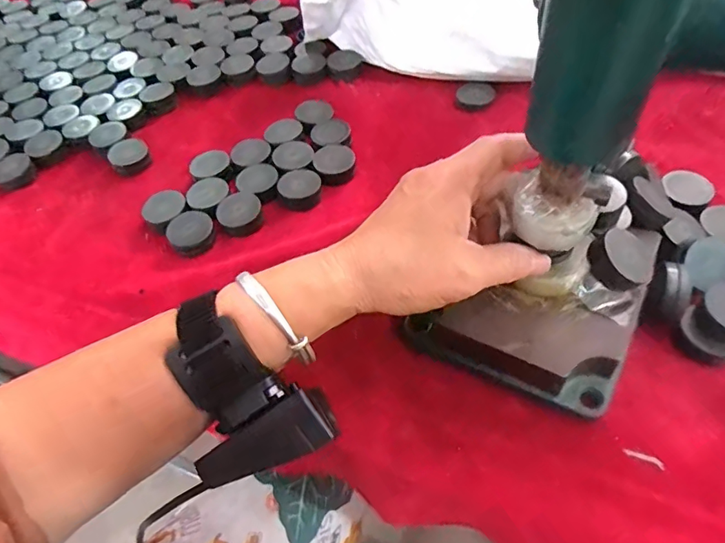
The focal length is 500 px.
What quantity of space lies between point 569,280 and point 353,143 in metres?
0.214

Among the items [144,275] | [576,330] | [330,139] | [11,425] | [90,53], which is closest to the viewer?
[11,425]

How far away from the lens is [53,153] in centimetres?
44.9

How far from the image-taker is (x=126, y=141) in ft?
1.429

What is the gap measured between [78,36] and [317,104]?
33.8 centimetres

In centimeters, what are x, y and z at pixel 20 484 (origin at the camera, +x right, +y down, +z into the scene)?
(-14.5, 9.1, 21.2)

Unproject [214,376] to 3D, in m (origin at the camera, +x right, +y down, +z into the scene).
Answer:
(-0.071, 0.051, 0.241)

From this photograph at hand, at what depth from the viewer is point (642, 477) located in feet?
0.824

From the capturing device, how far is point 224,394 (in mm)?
247

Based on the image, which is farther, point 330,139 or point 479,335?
point 330,139

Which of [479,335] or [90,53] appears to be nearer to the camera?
[479,335]

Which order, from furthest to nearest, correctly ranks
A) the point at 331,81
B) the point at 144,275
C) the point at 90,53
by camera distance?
the point at 90,53, the point at 331,81, the point at 144,275

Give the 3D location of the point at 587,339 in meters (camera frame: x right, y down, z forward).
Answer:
(0.118, 0.036, 0.264)

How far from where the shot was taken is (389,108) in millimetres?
451

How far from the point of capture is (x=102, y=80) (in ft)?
1.659

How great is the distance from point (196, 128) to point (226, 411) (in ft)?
0.951

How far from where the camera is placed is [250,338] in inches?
9.44

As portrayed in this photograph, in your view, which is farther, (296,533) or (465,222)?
(296,533)

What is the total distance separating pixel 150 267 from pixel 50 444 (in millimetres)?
170

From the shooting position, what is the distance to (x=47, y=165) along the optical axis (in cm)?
44.5

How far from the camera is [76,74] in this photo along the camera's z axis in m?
0.527

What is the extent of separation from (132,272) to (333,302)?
0.203 m

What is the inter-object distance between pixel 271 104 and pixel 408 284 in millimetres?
284
